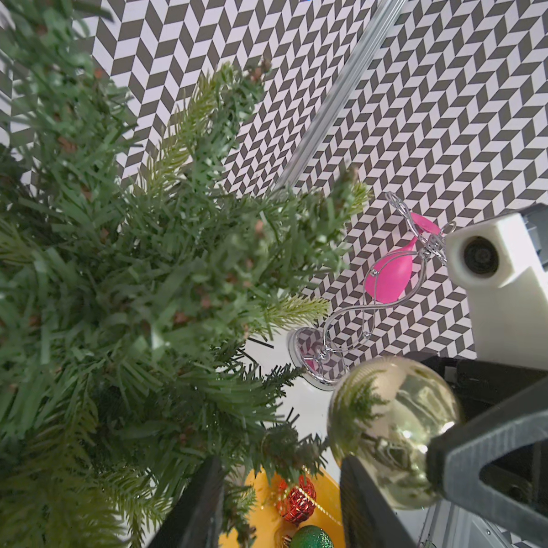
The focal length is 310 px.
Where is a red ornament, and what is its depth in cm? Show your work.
Pixel: (297, 499)
Edges: (278, 499), (315, 499)
Apparent span = 315 - 278 = 37 px
Real span ≈ 5.2 cm
Depth = focal length × real span / apparent span = 310 × 5.2 / 37 = 43.6 cm
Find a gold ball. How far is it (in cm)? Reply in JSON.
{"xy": [394, 406], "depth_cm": 11.9}
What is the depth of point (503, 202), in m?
0.543
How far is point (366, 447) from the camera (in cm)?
12.0
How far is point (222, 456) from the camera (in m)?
0.119
